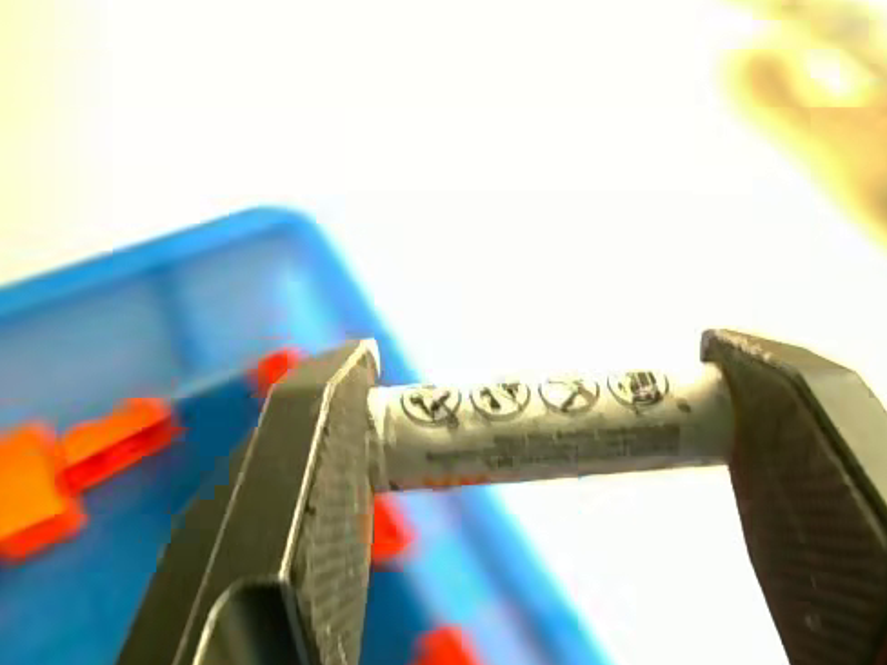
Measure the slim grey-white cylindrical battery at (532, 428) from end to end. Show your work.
True span ≈ 4.5 cm
Endpoints: (377, 439), (731, 416)
Span in the image = √((731 − 377)² + (439 − 416)²) = 355 px
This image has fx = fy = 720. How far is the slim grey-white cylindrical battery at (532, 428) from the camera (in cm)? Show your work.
Distance = focal length × true span ÷ span in the image = 720 × 4.5 ÷ 355 = 9.1 cm
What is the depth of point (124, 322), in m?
0.206
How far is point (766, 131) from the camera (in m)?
0.354
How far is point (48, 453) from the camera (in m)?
0.206
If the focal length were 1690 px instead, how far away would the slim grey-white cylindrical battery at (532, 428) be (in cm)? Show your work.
Distance = focal length × true span ÷ span in the image = 1690 × 4.5 ÷ 355 = 21.4 cm
